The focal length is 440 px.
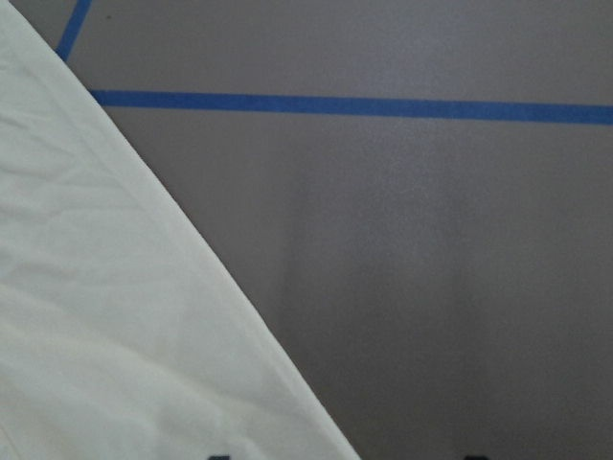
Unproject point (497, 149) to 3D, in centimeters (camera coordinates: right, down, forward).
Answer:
(8.5, -3.5, 19.7)

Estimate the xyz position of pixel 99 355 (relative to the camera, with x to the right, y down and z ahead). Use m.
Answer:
(-0.087, 0.053, 0.185)

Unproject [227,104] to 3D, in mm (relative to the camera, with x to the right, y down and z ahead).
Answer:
(-41, -63, 225)

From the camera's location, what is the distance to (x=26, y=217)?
215 millimetres

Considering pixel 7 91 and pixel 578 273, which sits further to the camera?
pixel 7 91

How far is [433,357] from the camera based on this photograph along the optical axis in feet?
0.553

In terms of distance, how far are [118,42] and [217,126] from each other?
0.089 m

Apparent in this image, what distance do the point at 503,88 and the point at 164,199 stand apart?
0.168 meters

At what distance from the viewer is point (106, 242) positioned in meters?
0.204

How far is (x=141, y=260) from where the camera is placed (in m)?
0.198

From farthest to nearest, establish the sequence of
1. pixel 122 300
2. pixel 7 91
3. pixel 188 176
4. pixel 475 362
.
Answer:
1. pixel 7 91
2. pixel 188 176
3. pixel 122 300
4. pixel 475 362

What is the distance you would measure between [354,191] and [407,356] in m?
0.074

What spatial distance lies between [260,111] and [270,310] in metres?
0.100

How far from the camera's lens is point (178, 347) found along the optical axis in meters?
0.182

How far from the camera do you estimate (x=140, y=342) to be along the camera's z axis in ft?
0.606

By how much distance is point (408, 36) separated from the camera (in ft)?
0.745

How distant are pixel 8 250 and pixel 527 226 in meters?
0.234

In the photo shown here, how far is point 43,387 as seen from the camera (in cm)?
18.3

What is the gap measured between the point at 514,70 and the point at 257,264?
152 mm

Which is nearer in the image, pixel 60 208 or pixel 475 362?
pixel 475 362

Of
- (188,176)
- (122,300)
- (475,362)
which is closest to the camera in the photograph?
(475,362)

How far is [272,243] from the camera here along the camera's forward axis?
19.4cm

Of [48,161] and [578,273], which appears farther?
[48,161]
